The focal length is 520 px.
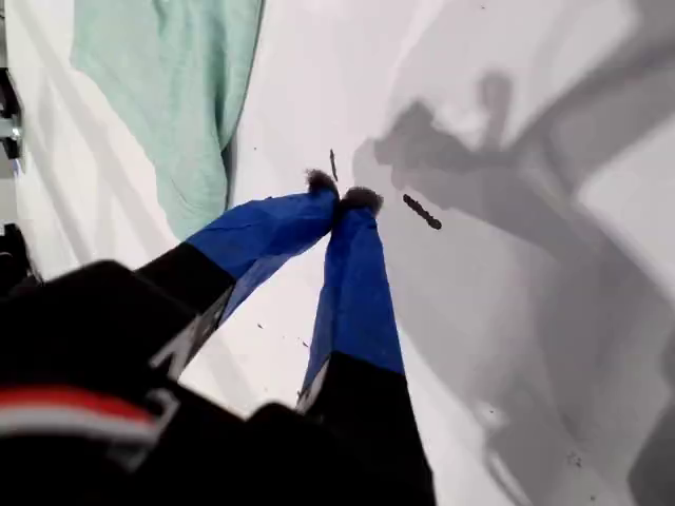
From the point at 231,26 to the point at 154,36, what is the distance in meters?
0.082

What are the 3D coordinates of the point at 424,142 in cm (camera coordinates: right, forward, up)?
(2.8, 15.8, 3.4)

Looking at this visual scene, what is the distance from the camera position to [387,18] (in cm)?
15.6

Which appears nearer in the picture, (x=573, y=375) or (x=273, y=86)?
(x=573, y=375)

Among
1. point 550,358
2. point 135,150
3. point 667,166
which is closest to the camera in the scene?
point 667,166

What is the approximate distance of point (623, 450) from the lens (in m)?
0.136

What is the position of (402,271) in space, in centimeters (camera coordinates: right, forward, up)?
(2.4, 18.0, -0.6)

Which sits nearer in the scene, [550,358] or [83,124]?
[550,358]

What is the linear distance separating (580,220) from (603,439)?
2.38 inches

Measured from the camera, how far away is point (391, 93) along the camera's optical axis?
0.163 meters

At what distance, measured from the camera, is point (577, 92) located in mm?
120

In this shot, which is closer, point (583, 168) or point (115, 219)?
point (583, 168)

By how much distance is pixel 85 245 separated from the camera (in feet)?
1.787

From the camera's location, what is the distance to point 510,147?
136 mm

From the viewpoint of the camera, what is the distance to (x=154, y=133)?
303mm

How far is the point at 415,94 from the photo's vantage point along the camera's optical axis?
0.511 ft

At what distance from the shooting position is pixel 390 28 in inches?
6.15

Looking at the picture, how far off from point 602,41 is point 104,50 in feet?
1.000

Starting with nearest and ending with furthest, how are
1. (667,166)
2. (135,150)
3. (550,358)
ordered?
(667,166) → (550,358) → (135,150)

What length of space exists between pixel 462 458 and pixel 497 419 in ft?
0.085

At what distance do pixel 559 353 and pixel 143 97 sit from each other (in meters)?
0.263

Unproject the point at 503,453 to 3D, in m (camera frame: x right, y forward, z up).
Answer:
(0.055, 0.168, -0.065)

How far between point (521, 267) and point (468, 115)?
0.045 m
